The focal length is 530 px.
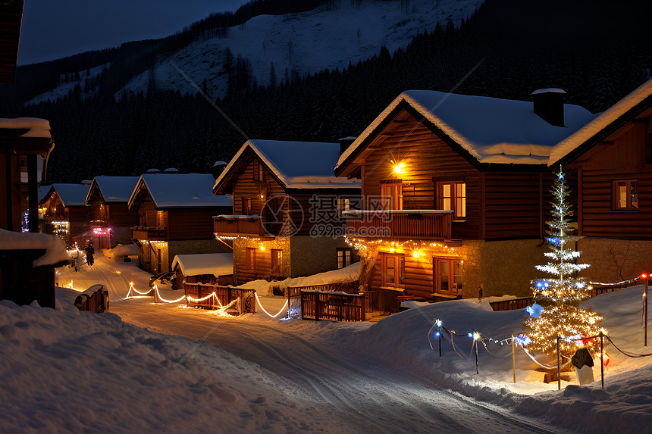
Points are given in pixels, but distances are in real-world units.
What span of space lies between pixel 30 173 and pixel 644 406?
1389cm

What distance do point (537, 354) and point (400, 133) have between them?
13975mm

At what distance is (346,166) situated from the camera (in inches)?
1057

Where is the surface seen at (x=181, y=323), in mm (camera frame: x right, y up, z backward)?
(-5918, -4381, -21797)

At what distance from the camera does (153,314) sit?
24.6m

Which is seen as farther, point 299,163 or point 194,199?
point 194,199

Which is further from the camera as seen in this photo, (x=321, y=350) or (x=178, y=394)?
(x=321, y=350)

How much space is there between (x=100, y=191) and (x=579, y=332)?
51213 millimetres

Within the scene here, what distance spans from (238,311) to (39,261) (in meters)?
15.0

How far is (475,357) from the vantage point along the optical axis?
13.7m

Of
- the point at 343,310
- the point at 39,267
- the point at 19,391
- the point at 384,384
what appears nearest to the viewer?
the point at 19,391

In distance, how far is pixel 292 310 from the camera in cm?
2406

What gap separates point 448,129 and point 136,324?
1475 centimetres

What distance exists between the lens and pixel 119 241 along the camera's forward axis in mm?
53875

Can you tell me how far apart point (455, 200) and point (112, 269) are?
33480 mm

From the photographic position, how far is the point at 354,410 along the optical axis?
34.1 feet

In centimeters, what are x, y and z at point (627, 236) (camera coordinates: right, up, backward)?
(1023, -67, -1806)

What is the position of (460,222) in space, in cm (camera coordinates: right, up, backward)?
(558, -22, -2206)

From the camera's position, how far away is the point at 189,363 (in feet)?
33.2

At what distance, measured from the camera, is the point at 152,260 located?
44438 millimetres

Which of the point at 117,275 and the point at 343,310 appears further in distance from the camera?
the point at 117,275

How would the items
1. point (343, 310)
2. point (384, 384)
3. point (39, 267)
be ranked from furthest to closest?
point (343, 310) → point (384, 384) → point (39, 267)

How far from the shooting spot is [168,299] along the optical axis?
31.0 meters
